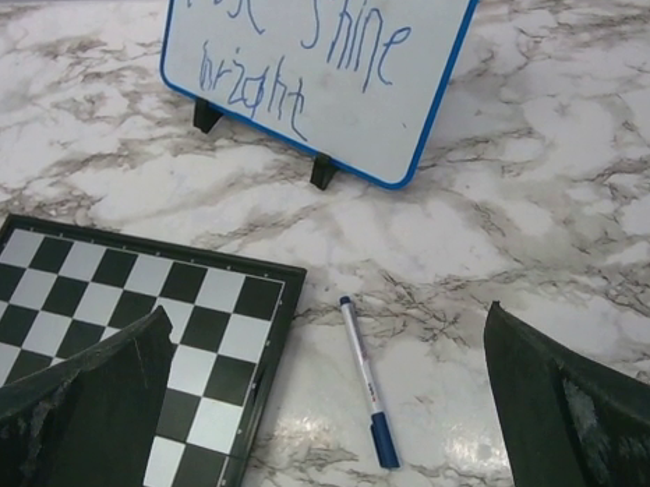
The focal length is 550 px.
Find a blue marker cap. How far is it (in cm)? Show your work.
Location: (381, 434)
Endpoints: (374, 413), (391, 468)
Size in the image = sqrt((391 - 374)**2 + (468 - 413)**2) = 58 px
Actual size ~ 4.1 cm
Depth = focal length * actual size / size in the image = 550 * 4.1 / 58 = 38.9 cm
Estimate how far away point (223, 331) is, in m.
0.452
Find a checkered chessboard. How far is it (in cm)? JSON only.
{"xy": [56, 288], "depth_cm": 49.5}
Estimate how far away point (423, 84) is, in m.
0.448
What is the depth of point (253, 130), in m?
0.567
